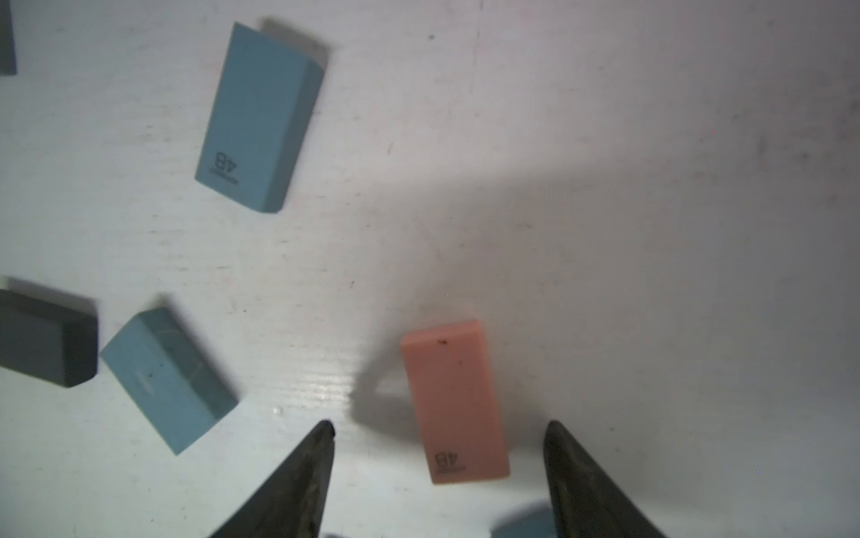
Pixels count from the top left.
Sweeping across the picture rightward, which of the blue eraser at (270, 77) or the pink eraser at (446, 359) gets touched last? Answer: the pink eraser
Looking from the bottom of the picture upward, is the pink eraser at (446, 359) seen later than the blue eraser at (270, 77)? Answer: no
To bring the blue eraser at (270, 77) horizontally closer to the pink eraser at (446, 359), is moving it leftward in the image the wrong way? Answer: yes
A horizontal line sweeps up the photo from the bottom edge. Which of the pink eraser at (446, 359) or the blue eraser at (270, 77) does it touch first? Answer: the pink eraser
